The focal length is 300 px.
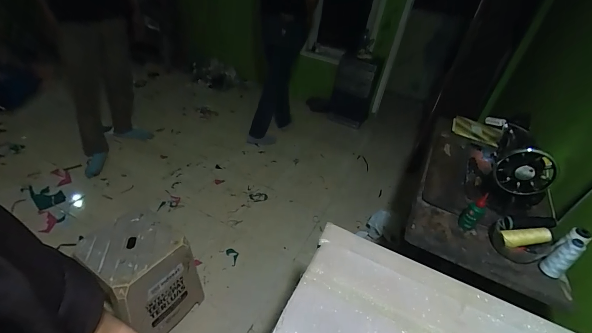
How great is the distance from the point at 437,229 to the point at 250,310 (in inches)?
36.14

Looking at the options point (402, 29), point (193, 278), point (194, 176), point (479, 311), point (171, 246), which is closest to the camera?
point (479, 311)

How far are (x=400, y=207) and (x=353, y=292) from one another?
119.4 cm

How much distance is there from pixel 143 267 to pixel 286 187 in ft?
3.683

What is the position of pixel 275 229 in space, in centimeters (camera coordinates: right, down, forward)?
(-11.7, 36.1, 172.8)

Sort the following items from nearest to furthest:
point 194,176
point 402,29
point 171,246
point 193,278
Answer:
point 171,246 < point 193,278 < point 194,176 < point 402,29

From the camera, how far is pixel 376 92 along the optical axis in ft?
7.928

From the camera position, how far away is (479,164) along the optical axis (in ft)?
3.344

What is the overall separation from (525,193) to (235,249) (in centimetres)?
125.3

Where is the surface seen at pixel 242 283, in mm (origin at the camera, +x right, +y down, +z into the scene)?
(-255, 555, 1429)

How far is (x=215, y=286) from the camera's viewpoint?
139.3 cm

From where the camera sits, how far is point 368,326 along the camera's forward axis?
0.581 meters

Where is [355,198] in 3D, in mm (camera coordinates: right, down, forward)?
(399, 213, 2021)

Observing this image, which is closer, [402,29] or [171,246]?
[171,246]

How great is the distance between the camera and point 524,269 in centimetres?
73.4

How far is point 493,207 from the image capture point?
86.3 centimetres

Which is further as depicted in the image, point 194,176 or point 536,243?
point 194,176

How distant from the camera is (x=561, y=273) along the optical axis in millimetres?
714

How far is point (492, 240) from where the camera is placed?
2.532 feet

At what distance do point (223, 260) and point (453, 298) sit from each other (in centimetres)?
112.4

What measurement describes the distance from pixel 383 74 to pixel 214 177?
142.0cm

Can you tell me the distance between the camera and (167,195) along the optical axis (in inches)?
71.19

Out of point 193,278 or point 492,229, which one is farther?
point 193,278
